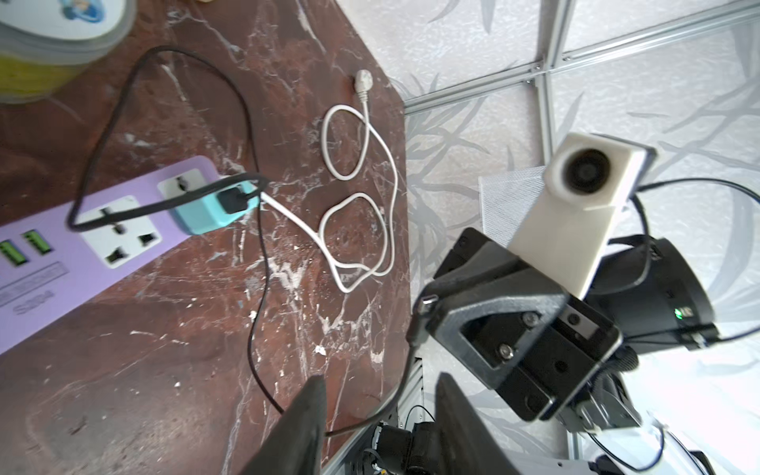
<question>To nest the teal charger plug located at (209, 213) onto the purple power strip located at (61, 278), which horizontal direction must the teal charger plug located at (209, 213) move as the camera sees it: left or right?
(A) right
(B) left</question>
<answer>B</answer>
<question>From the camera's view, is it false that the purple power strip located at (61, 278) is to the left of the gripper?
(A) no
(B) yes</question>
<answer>A</answer>
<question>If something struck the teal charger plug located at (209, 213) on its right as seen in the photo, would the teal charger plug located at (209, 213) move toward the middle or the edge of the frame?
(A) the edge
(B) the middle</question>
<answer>A</answer>
